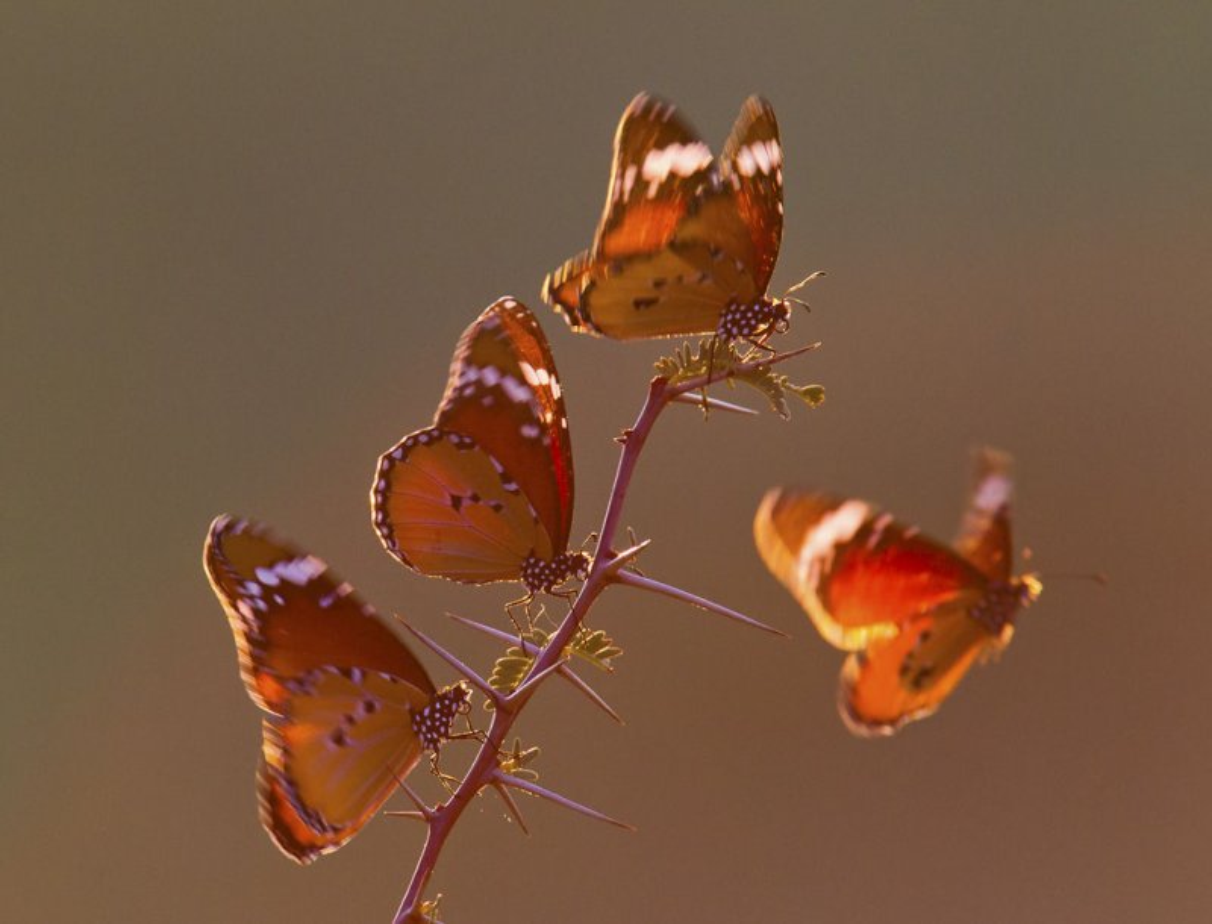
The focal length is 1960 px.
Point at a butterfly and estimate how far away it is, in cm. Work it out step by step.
Pixel: (321, 688)
Endpoints: (252, 521), (370, 815)
Size in pixels = sqrt((370 - 252)^2 + (815 - 521)^2) = 317 px
Real size ≈ 4.6 cm
Depth = focal length * real size / size in pixels = 1960 * 4.6 / 317 = 28.4 cm
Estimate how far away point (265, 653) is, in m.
0.29
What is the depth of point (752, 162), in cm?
27.7
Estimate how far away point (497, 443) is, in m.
0.31
